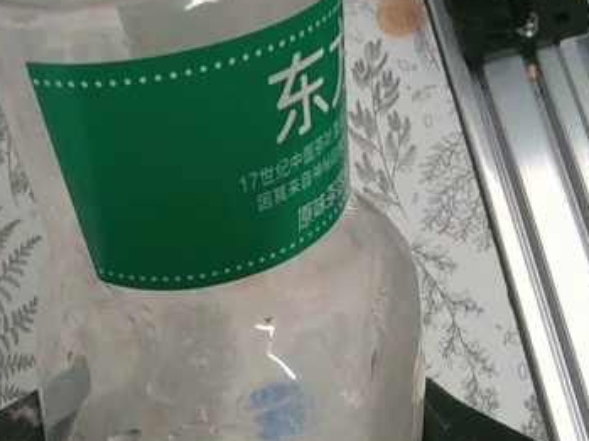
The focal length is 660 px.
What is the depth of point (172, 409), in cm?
8.0
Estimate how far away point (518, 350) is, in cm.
33.0
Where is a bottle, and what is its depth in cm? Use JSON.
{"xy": [228, 359], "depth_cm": 7.7}
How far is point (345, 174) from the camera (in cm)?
7.9
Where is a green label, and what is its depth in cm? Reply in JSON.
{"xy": [203, 156], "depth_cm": 6.4}
